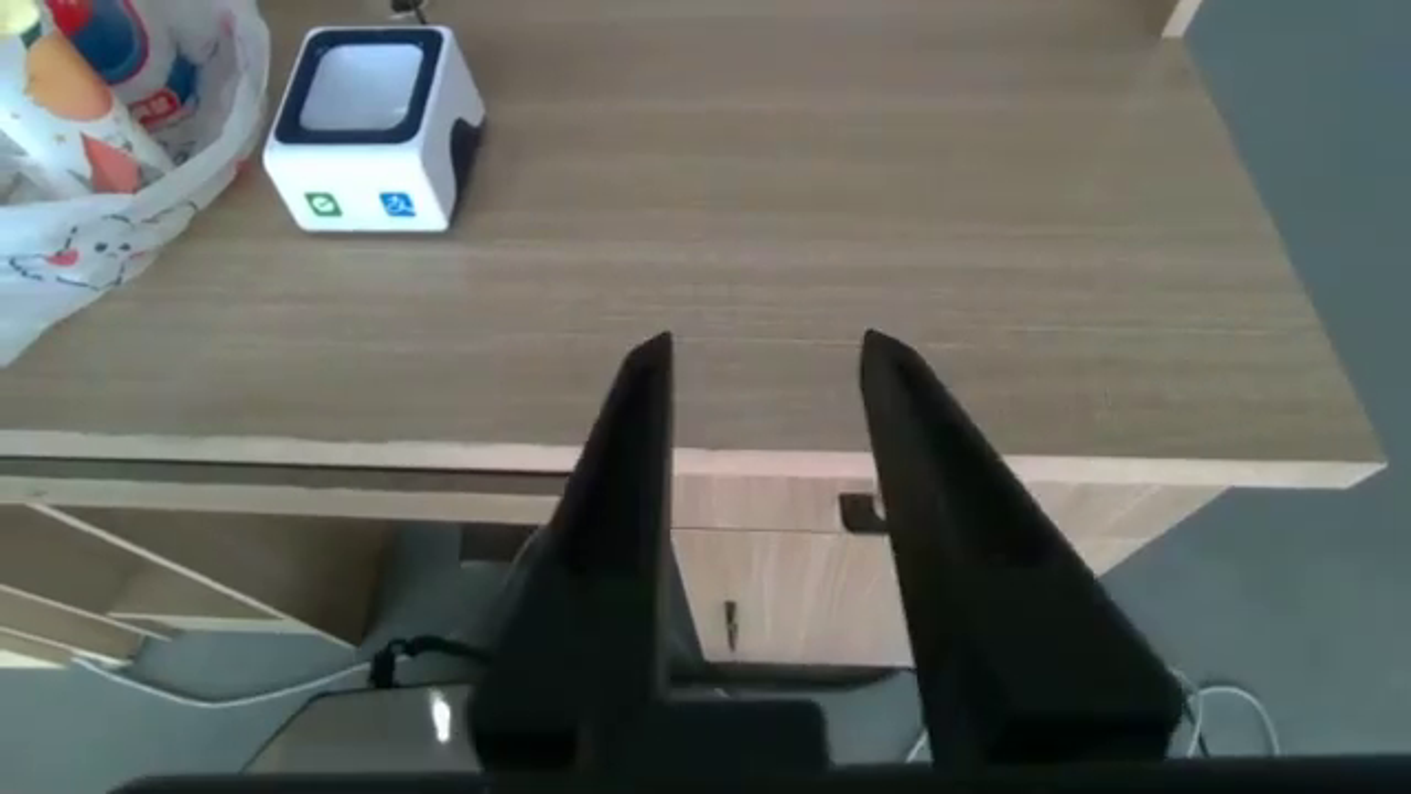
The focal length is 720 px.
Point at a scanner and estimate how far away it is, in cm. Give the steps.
Location: (371, 153)
Edges: (274, 116), (483, 116)
Apparent size = 483 − 274 = 209 px
Actual size ≈ 12.2 cm
Distance from the camera = focal length × actual size ÷ apparent size = 720 × 12.2 ÷ 209 = 42.0 cm
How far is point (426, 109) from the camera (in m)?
0.413
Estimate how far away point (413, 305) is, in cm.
41.3
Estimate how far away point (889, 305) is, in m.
0.407
